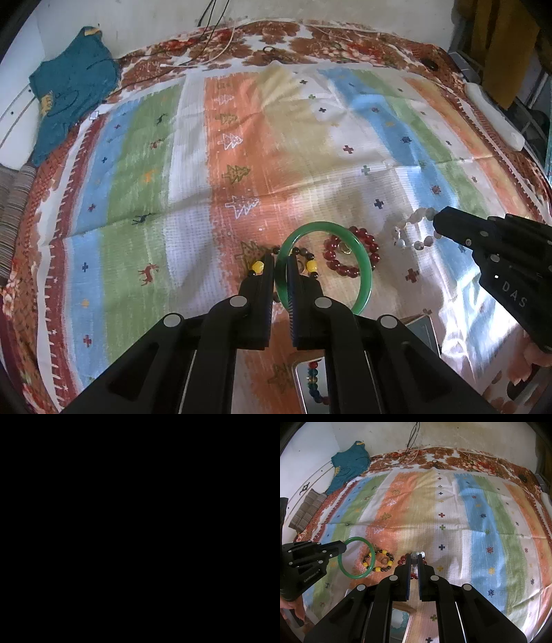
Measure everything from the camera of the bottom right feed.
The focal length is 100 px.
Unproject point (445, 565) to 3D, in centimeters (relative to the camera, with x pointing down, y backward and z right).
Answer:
(7.4, -23.1, 7.0)

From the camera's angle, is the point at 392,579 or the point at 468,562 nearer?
the point at 392,579

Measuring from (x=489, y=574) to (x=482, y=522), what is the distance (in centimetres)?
16.1

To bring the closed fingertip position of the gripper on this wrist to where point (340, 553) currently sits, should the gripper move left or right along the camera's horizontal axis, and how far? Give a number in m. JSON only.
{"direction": "left", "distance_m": 0.132}

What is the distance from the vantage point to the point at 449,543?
25.9 centimetres

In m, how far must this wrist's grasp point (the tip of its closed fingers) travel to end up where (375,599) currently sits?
0.080

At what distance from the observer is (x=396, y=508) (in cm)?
36.1

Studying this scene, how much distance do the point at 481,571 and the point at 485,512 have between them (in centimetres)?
20.5

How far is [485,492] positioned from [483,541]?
0.896ft

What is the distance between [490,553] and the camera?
0.226 meters

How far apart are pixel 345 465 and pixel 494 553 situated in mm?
1146

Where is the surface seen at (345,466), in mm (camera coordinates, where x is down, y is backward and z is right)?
(-584, -618, -615)

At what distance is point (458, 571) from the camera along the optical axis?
0.217 m

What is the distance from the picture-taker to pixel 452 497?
0.358 meters

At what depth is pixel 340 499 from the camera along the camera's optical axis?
49.2 centimetres

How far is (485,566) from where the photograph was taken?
0.696 feet

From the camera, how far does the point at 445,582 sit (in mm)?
72

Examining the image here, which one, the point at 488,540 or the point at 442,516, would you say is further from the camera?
the point at 442,516

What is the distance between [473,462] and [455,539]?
2.125ft

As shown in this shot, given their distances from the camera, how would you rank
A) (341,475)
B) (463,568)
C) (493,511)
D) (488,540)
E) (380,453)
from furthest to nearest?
(380,453) > (341,475) > (493,511) > (488,540) > (463,568)

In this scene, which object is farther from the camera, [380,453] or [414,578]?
[380,453]

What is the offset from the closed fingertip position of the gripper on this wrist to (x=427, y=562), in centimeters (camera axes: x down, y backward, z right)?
(3.5, -11.4, 2.7)

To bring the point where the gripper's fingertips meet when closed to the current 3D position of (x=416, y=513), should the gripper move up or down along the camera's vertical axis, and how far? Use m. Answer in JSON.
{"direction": "up", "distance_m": 0.098}

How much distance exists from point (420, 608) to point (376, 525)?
0.272 m

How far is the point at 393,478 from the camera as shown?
0.492 meters

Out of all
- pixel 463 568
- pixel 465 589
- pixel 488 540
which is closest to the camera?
pixel 465 589

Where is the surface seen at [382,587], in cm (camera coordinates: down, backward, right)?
(3.9, -6.7, -2.4)
